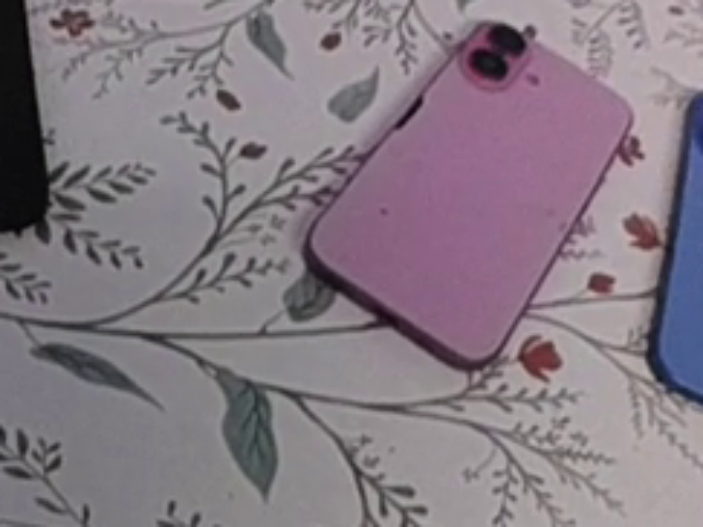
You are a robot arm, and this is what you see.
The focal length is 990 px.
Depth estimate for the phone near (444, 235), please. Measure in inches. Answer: about 12.2 in
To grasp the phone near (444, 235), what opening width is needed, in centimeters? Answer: about 6.9 cm
